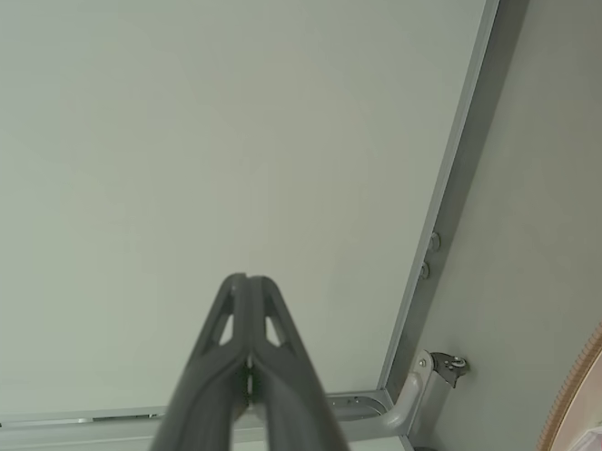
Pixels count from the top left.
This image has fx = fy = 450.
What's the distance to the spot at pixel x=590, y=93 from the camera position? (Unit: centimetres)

Roughly 60.5 centimetres

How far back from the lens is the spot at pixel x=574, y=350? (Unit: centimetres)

Roughly 62.7 centimetres

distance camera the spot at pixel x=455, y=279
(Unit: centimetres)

Roughly 88.3 centimetres

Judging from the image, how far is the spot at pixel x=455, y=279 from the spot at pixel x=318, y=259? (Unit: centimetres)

Roughly 26.4 centimetres

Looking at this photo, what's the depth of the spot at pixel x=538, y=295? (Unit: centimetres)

Roughly 68.7 centimetres

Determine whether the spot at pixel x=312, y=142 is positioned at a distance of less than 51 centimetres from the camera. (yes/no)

No

